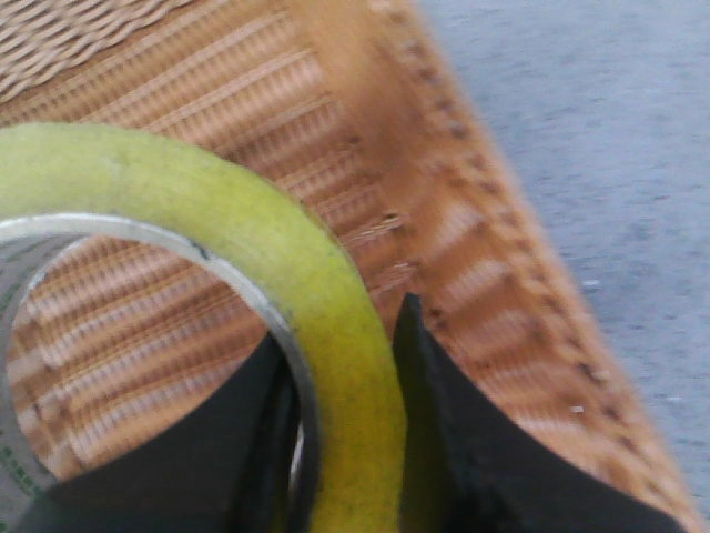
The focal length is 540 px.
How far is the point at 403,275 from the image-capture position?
0.760ft

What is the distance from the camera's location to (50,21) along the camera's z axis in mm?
248

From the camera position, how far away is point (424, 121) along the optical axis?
18.9cm

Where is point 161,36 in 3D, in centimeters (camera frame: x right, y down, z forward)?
(-9.3, -9.8, 26.1)

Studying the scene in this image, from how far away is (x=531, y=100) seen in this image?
0.809 feet

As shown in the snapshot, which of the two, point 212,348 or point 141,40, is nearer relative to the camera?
point 212,348

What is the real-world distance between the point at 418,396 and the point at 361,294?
2.0 cm

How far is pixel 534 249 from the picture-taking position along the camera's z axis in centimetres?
17.3

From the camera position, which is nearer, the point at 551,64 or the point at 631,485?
the point at 631,485

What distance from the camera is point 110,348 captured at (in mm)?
246

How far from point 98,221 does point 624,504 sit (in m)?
0.081

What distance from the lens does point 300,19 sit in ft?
0.806

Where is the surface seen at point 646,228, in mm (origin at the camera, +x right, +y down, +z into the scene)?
(123, -6, 232)

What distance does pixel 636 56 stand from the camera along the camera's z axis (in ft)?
0.796

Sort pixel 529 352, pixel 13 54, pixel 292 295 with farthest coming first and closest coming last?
pixel 13 54
pixel 529 352
pixel 292 295

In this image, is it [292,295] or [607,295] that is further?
[607,295]

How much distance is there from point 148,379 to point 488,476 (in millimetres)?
211

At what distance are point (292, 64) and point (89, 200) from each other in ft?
0.596

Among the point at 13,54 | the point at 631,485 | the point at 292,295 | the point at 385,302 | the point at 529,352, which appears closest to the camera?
the point at 292,295

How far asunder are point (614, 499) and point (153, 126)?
245mm

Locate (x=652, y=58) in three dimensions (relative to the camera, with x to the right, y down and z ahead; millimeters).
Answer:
(131, -81, 241)

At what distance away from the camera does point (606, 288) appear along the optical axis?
231 millimetres
